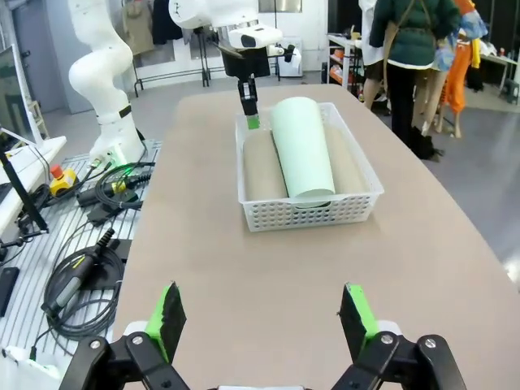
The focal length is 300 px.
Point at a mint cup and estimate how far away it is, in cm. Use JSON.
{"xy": [302, 146], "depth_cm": 42.0}
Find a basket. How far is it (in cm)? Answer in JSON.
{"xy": [309, 214], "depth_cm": 43.0}
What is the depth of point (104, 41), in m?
0.659
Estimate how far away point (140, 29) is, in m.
3.013
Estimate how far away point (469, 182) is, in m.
1.866
